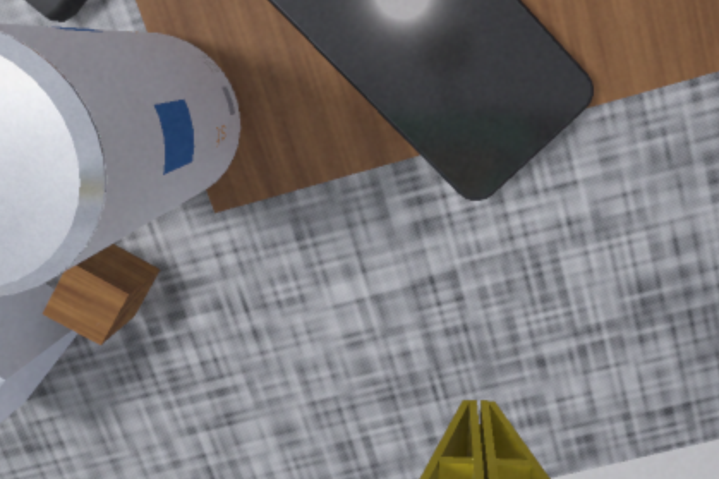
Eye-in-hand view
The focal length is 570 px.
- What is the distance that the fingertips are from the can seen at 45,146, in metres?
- 0.129 m
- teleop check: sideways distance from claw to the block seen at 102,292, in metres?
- 0.154 m to the left
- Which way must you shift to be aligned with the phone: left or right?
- left
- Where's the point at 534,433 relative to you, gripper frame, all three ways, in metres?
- 0.036 m to the right, 0.093 m down, 0.133 m forward
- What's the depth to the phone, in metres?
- 0.237 m
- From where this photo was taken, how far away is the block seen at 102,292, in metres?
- 0.242 m
